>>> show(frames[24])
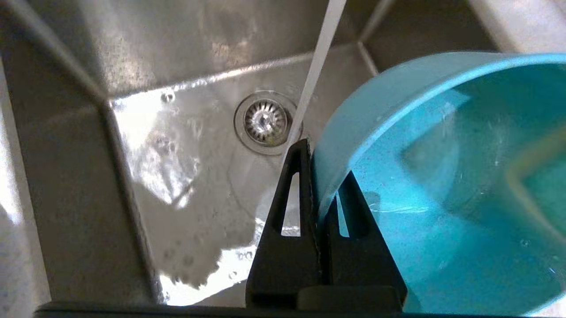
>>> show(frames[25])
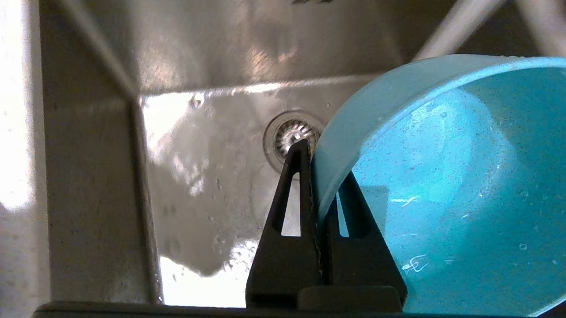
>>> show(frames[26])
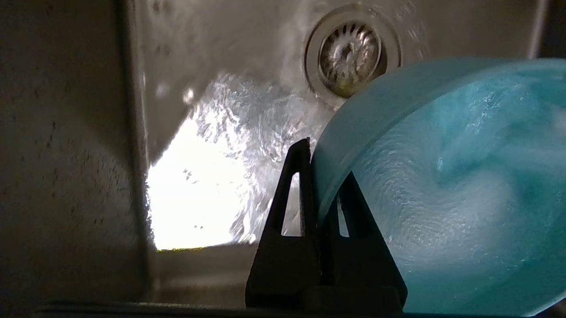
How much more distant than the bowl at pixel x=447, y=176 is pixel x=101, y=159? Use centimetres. 8.0
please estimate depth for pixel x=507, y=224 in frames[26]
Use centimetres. 14.4
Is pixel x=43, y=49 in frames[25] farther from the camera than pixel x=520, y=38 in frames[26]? No
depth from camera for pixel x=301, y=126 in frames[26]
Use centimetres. 33.0
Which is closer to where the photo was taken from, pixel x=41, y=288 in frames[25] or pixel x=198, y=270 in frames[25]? pixel x=41, y=288 in frames[25]
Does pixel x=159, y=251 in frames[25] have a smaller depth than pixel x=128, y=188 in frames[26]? No
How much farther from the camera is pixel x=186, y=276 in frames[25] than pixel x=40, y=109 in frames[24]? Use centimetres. 10.9
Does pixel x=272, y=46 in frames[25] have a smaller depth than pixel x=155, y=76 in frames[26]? No
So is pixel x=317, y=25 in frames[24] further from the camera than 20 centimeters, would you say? Yes
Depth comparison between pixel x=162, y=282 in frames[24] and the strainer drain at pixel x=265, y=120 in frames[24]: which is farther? strainer drain at pixel x=265, y=120 in frames[24]
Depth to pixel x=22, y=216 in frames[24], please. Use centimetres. 19.6
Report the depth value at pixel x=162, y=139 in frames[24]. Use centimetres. 43.9
